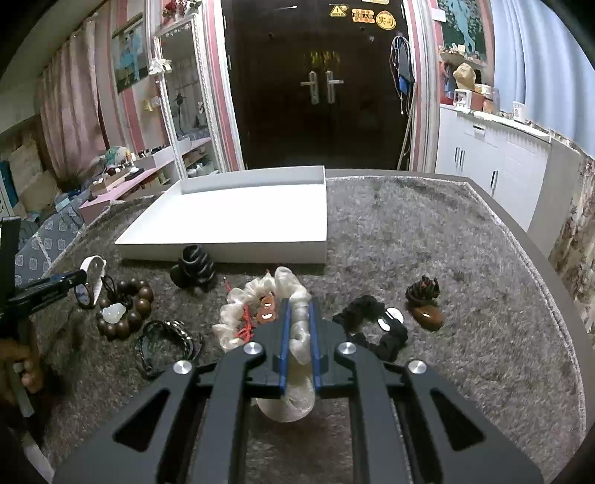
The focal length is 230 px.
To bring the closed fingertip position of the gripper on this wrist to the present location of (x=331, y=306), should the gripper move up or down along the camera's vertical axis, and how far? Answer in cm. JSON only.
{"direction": "down", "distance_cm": 2.3}

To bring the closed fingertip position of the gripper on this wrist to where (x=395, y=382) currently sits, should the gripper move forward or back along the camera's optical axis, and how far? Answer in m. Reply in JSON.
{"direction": "back", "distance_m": 0.071}

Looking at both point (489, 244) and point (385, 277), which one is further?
point (489, 244)

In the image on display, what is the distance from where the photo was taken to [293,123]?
1664 millimetres

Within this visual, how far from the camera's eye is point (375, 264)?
0.252 metres

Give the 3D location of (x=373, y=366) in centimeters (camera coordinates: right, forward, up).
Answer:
(2.4, 6.2, -3.8)

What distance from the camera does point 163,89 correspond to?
3.974 feet

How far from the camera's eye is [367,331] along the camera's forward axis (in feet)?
0.615

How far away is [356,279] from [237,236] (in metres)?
0.179

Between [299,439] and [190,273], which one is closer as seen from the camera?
[299,439]

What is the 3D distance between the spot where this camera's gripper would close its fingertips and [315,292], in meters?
0.103

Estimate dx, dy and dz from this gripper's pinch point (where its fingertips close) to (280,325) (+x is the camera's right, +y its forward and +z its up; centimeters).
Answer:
(-0.9, -3.6, 0.2)

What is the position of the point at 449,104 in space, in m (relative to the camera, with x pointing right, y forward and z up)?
(0.989, 1.042, 0.914)

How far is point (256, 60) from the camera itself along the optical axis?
1350mm

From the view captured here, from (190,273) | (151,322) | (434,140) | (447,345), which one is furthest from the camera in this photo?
(434,140)

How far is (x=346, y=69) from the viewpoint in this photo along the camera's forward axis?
1.337m

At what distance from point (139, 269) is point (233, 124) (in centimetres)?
173.1

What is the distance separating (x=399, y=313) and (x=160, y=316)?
0.823 feet

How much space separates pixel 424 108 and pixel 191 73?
69.23 inches

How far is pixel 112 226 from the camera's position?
410 mm

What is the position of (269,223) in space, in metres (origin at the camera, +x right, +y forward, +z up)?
(-0.043, 0.340, 0.031)

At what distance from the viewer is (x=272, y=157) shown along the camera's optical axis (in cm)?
187.0

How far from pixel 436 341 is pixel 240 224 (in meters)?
0.305

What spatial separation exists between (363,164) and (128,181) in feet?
5.990

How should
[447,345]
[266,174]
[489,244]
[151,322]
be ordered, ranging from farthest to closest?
[266,174] > [489,244] > [151,322] > [447,345]

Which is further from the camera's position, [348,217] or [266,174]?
[266,174]

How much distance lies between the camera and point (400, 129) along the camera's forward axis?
5.124ft
